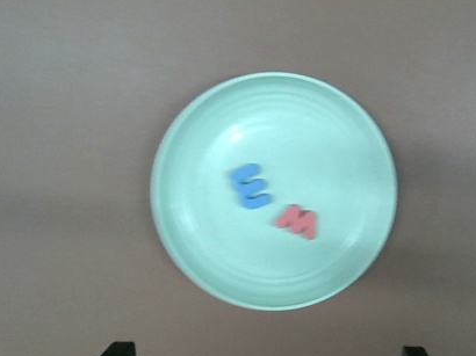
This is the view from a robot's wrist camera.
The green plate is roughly 20 centimetres across.
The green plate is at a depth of 39 centimetres.
